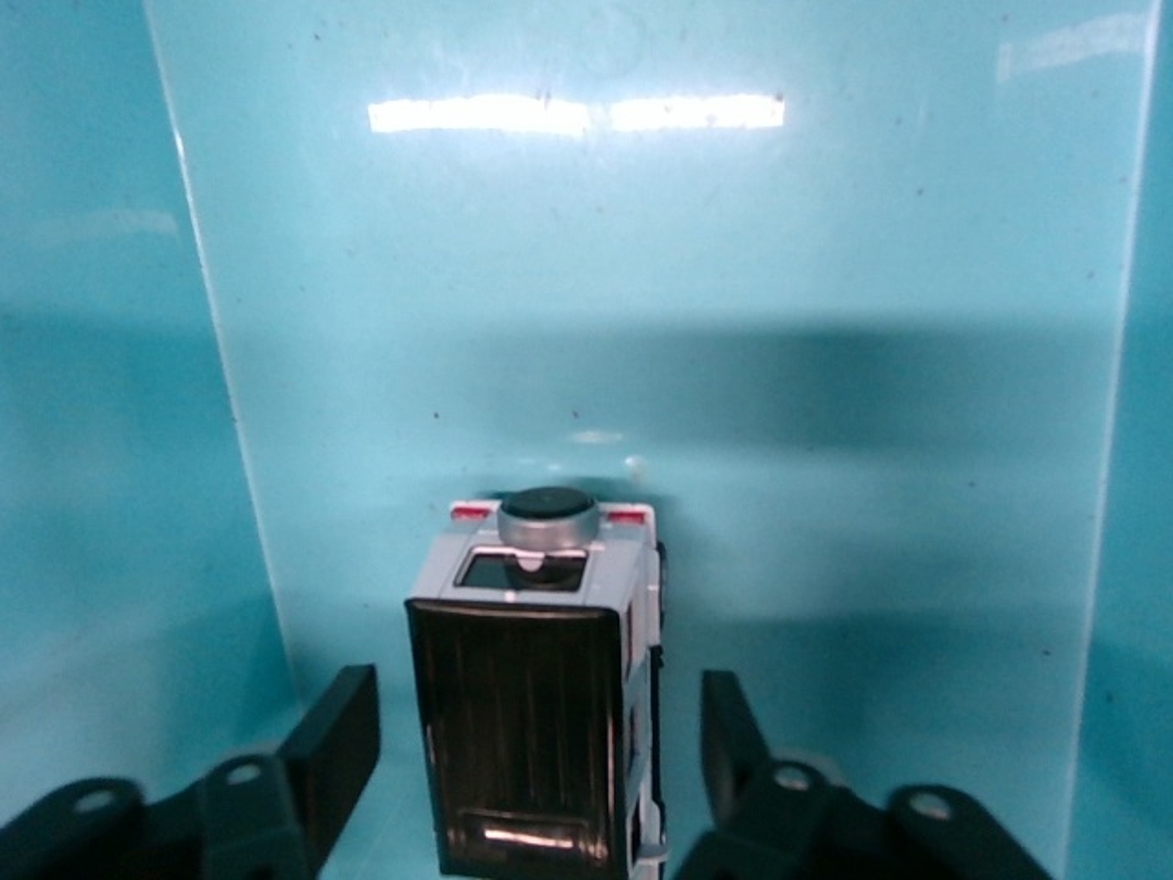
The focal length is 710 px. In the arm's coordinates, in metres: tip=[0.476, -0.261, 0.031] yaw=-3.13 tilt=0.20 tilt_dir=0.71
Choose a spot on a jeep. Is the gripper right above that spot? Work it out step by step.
Jeep: pixel (534, 706)
Spot straight below the gripper: (544, 701)
Error right in the image ≈ 0.003 m
Error up in the image ≈ 0.014 m
Image right, in the arm's axes = (cos(yaw), sin(yaw)) = (cos(-3.13), sin(-3.13)) = (-1.000, -0.012)
Image up, in the arm's axes = (-sin(yaw), cos(yaw)) = (0.012, -1.000)
Move = error right × image right + error up × image up = 0.003 × (-1.000, -0.012) + 0.014 × (0.012, -1.000) = (-0.003, -0.014) m
New position = tip + move = (0.476, -0.261) + (-0.003, -0.014) = (0.473, -0.275) m
Distance to move = √((-0.003)² + (-0.014)²) = 0.014 m
Lined up (within 0.02 m)? 0.014 < 0.02, so yes
